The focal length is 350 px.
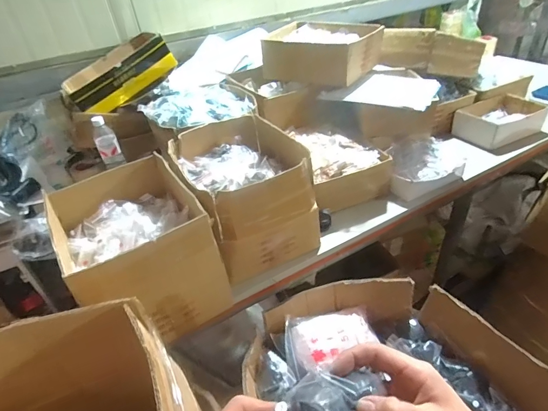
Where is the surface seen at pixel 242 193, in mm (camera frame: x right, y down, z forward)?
(-61, -23, 666)

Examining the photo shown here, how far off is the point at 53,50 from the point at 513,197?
1895 mm

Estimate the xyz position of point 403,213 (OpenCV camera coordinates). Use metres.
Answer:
(0.352, 0.023, 0.941)

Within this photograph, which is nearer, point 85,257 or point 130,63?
point 85,257

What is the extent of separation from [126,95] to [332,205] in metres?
0.746

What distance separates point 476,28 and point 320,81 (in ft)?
5.450

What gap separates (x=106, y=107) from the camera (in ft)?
3.566

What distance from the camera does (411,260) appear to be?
4.715 feet

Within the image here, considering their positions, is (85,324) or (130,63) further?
(130,63)

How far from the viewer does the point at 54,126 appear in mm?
1216

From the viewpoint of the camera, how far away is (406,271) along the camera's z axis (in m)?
1.446

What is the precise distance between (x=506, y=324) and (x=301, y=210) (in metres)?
1.056

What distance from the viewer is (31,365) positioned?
1.554ft

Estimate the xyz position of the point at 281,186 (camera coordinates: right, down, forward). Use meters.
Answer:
(0.016, -0.038, 0.690)

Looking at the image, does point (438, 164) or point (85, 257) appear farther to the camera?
point (438, 164)

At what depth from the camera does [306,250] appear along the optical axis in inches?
32.33

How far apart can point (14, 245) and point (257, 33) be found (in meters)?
1.151

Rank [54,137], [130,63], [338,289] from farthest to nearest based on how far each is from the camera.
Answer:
1. [54,137]
2. [130,63]
3. [338,289]

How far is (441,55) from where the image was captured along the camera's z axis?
1192 mm

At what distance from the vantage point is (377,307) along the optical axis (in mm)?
803

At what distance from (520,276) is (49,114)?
173.3 cm

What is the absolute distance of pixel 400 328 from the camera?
79.9 centimetres

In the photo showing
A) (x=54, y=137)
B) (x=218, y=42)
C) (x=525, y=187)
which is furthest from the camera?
(x=525, y=187)
